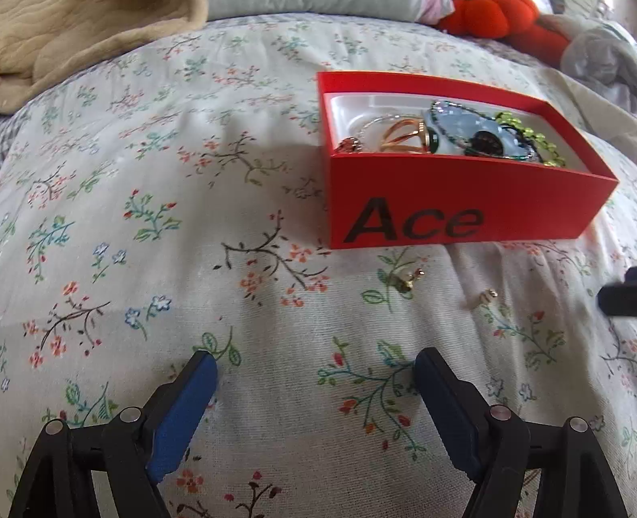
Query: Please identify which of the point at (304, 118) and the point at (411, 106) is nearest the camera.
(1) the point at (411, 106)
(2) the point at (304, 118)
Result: 1
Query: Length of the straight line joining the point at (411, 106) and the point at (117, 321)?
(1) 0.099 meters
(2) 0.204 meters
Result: 2
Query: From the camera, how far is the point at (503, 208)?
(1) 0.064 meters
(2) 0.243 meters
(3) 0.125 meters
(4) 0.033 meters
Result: 3
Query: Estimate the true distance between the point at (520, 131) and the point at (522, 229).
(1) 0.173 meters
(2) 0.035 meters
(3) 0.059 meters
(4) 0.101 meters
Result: 3
